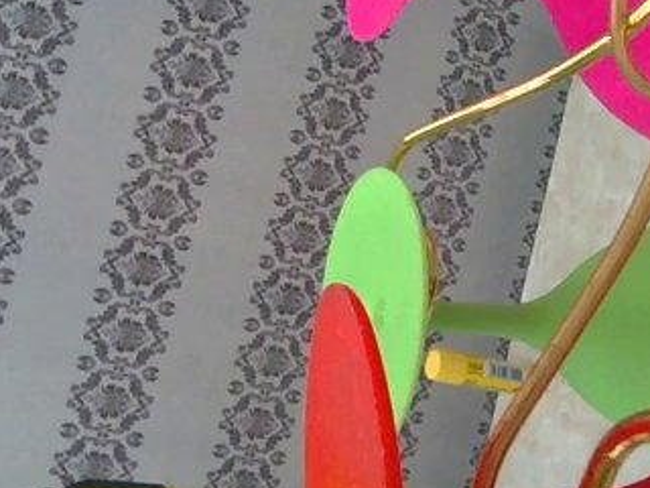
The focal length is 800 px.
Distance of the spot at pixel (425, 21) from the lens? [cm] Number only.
78.0
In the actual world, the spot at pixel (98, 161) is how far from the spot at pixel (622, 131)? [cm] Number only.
44.7
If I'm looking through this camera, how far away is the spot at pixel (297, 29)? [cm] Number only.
74.3
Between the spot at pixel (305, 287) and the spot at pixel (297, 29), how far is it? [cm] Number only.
24.0
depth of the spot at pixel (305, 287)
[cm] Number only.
76.3
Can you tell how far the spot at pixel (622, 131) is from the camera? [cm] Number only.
65.8
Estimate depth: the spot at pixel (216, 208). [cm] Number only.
73.2
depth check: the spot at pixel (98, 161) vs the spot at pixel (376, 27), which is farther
spot at pixel (98, 161)
